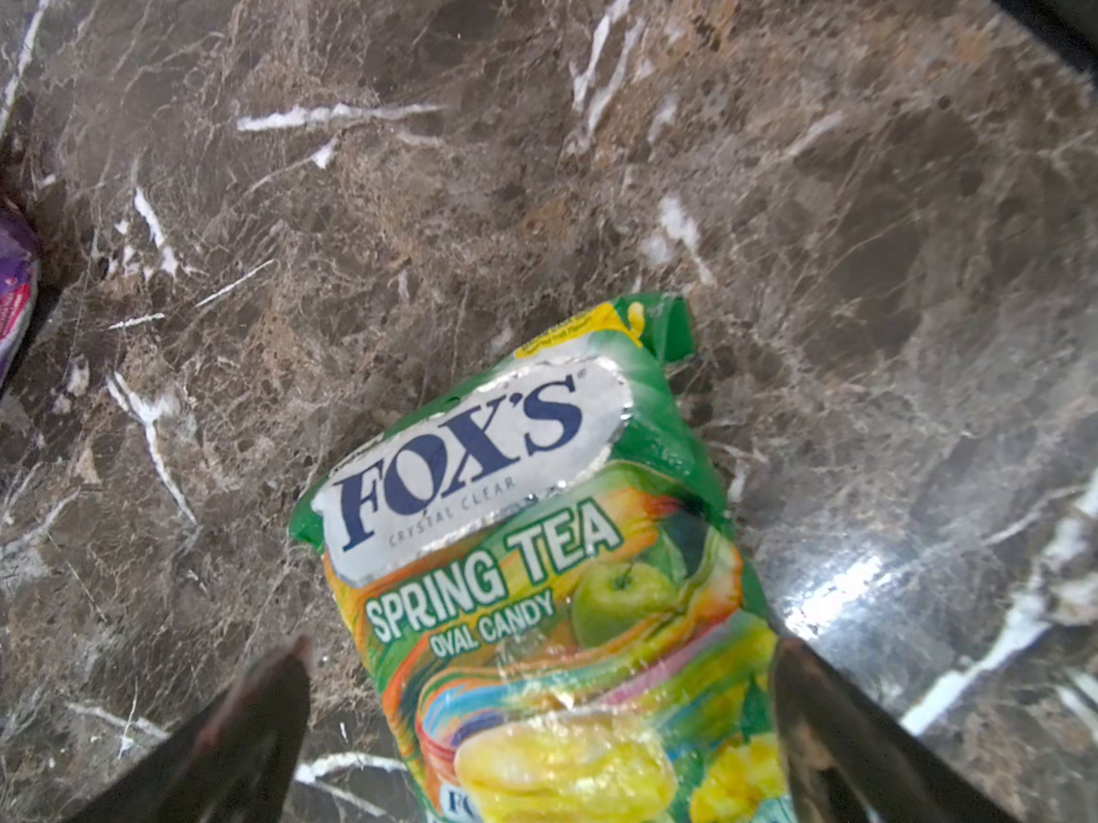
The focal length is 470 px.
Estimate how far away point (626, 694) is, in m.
0.101
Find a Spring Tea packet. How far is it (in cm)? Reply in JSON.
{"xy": [541, 578], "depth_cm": 10.2}
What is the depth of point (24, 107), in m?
0.210
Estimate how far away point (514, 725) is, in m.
0.107
